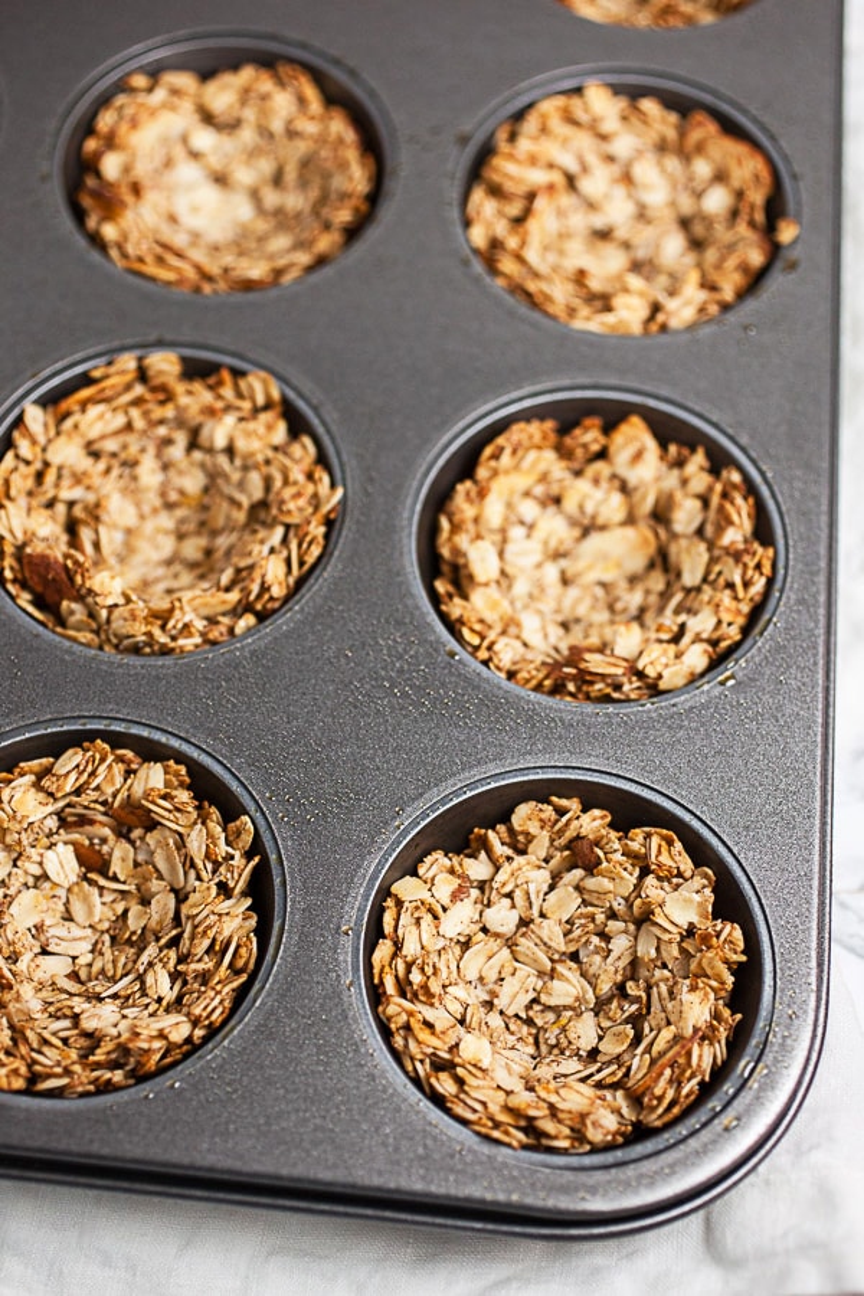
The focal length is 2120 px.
- the muffin cup cavity @ (477, 1036) aperture needed (centimeters): 7
